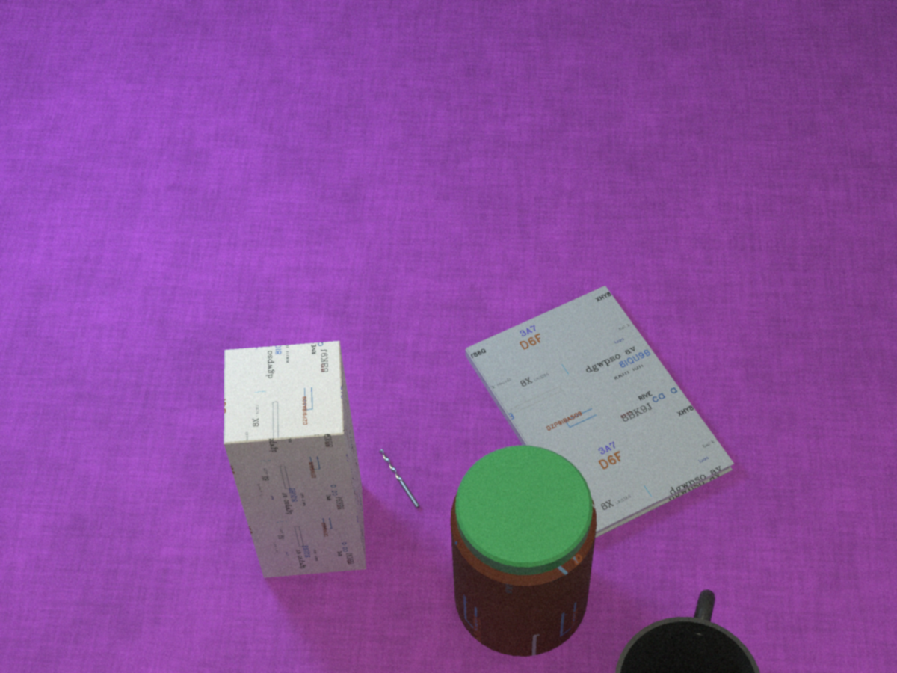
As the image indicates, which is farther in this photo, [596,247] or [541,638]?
[596,247]

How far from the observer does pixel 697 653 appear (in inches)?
36.92

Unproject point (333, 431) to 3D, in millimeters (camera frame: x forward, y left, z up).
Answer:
(884, 68, -56)

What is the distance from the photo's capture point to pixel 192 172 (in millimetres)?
1239

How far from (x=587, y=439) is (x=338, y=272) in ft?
0.80

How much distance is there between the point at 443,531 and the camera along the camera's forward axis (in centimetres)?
105.0

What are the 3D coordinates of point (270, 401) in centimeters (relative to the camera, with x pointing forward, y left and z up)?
(89.7, 10.6, -3.8)

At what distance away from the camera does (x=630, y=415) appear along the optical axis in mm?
1087

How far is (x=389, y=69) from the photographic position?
4.261 feet

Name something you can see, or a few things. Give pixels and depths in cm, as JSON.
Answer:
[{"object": "jar", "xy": [522, 549], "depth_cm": 89.1}]

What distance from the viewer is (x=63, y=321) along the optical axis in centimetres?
115.9

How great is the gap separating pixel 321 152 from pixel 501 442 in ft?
1.02

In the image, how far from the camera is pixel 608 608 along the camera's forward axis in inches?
39.94

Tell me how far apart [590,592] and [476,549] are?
0.16 meters

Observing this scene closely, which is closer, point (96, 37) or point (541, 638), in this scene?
point (541, 638)

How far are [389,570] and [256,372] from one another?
0.662 ft

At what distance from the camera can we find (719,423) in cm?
109.3

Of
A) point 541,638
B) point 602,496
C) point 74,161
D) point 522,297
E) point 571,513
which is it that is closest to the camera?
point 571,513
